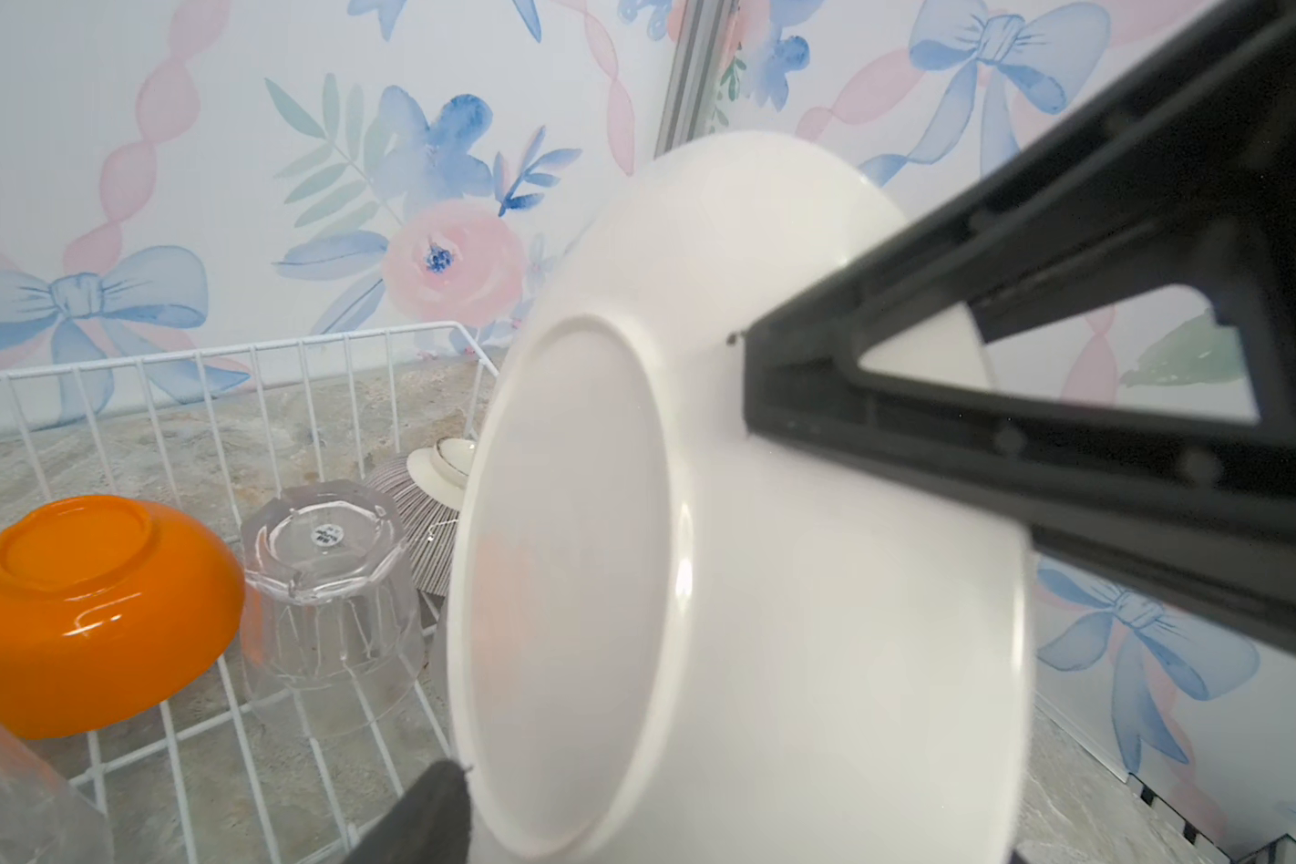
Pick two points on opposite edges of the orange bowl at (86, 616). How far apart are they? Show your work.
Physical size ≈ 9.8 cm
Opposite edges: (10, 528), (150, 706)
Apparent size = sqrt((150 - 10)^2 + (706 - 528)^2) = 226 px
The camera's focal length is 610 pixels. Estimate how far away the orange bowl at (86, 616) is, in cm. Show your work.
Distance from the camera = focal length * physical size / apparent size = 610 * 9.8 / 226 = 26.5 cm
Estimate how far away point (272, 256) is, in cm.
48.7
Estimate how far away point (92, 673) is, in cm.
26.6
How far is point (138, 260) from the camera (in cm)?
43.1
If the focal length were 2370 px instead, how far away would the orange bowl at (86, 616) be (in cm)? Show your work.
Distance from the camera = focal length * physical size / apparent size = 2370 * 9.8 / 226 = 102.8 cm
